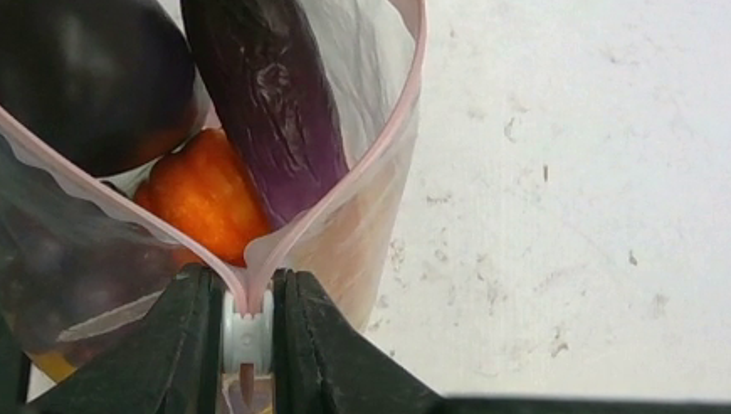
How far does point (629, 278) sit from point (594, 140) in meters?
0.11

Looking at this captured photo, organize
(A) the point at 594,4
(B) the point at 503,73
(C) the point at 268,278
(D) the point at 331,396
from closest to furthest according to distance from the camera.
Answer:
1. (D) the point at 331,396
2. (C) the point at 268,278
3. (B) the point at 503,73
4. (A) the point at 594,4

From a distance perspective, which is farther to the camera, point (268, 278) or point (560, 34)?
point (560, 34)

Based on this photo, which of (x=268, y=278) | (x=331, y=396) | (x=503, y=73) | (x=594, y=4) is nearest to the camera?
(x=331, y=396)

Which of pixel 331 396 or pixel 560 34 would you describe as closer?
pixel 331 396

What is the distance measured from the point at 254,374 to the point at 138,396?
50mm

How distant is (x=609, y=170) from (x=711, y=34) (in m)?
0.18

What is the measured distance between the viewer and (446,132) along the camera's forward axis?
53.7 cm

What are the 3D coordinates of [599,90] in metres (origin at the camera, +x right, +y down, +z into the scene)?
(0.181, -0.092, 0.602)

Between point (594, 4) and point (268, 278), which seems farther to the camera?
point (594, 4)

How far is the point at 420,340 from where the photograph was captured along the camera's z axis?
49.4cm

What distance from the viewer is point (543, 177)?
56.2 cm

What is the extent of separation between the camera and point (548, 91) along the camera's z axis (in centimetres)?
58.2

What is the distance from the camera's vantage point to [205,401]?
105 millimetres

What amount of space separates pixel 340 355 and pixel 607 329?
19.51 inches

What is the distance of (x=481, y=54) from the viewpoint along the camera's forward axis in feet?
1.85

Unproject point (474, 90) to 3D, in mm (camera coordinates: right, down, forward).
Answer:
(79, -87, 555)

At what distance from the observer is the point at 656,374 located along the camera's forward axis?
1.847 feet

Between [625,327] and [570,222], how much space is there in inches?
3.33

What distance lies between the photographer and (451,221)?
523 mm

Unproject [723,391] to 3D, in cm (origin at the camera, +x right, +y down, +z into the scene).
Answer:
(26.3, 13.6, 58.4)

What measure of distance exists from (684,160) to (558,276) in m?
0.16

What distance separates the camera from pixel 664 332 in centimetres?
57.5
